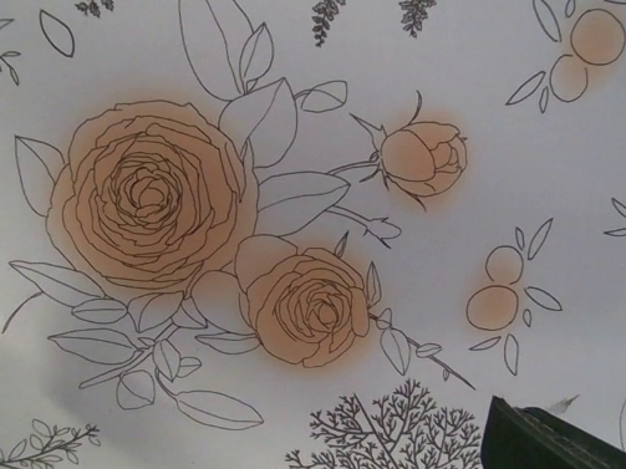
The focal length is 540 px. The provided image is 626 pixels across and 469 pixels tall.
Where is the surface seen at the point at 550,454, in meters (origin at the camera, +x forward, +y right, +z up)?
(0.085, 0.035, -0.033)

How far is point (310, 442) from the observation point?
123 mm

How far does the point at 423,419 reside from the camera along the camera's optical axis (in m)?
0.129

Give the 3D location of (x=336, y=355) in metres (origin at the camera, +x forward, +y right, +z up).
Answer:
(0.121, 0.005, -0.027)

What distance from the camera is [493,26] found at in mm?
116

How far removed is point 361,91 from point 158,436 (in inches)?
3.38

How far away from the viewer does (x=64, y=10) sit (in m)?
0.095

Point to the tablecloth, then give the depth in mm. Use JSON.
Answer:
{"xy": [233, 449], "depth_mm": 119}

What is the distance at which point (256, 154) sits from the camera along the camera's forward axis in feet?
0.356

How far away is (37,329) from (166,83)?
56 mm

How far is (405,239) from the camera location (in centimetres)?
12.0

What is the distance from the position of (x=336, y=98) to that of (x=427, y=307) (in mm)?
50

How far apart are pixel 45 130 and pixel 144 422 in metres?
0.065

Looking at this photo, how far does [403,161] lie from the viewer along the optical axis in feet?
0.382

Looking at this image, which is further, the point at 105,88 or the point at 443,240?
the point at 443,240

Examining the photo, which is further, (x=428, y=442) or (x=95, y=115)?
(x=428, y=442)

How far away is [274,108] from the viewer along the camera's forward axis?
0.354 feet
